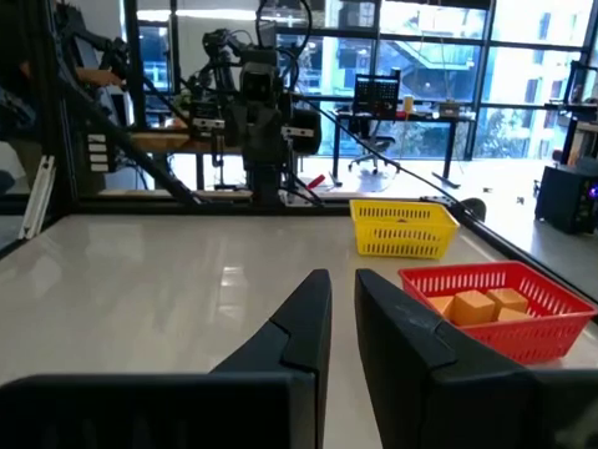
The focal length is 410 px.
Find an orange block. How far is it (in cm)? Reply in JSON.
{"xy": [474, 306], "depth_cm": 40.0}
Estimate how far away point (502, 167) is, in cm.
453.3
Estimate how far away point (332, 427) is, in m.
0.294
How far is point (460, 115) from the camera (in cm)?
446.9
